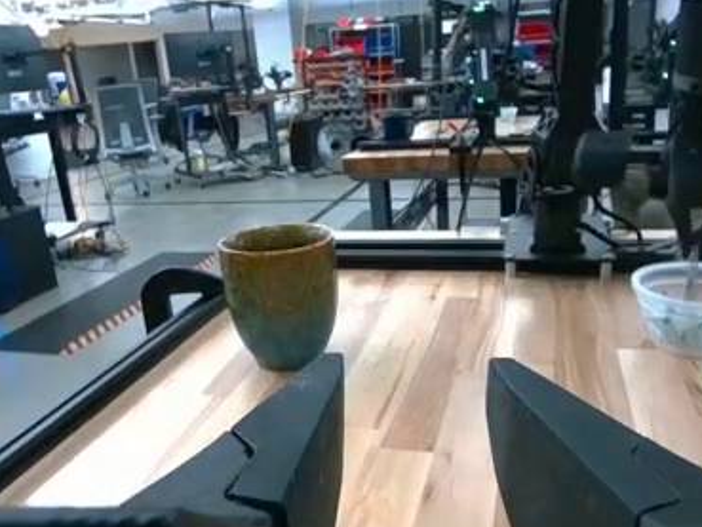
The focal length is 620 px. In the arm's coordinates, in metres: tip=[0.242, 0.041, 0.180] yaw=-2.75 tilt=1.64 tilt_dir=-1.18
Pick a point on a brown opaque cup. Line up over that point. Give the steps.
Brown opaque cup: pixel (276, 257)
Spot straight below the gripper: below the picture
Offset right in the picture ≈ -0.092 m
Offset up in the picture ≈ 0.385 m
Picture right, in the arm's axes = (cos(yaw), sin(yaw)) = (cos(-2.75), sin(-2.75)) = (-0.924, -0.382)
Picture up, in the arm's axes = (-sin(yaw), cos(yaw)) = (0.382, -0.924)
Move = offset right × picture right + offset up × picture up = -0.092 × (-0.924, -0.382) + 0.385 × (0.382, -0.924) = (0.232, -0.321) m
Goal = tip + move = (0.242, 0.041) + (0.232, -0.321) = (0.474, -0.280) m
Length of the move = √(0.232² + (-0.321)²) = 0.396 m
Lined up before moving (within 0.02 m)? 0.396 ≥ 0.02, so no
